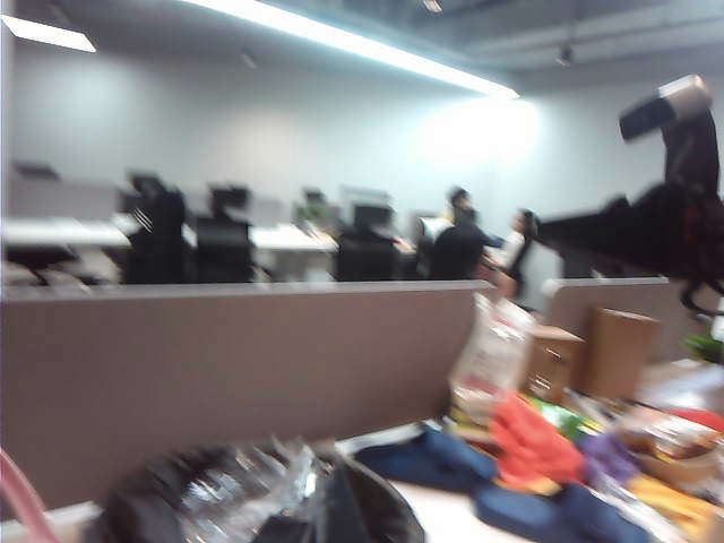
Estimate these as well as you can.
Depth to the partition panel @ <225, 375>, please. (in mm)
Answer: About 811 millimeters.
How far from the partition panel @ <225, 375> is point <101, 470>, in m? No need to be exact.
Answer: It's about 0.21 meters.
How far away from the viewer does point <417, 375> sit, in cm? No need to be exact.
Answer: It's roughly 108 centimeters from the lens.
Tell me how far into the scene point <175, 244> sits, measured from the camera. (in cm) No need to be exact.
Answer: Close to 298 centimeters.
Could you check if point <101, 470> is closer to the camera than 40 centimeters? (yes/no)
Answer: No.
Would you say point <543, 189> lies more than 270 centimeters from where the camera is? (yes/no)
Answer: Yes.
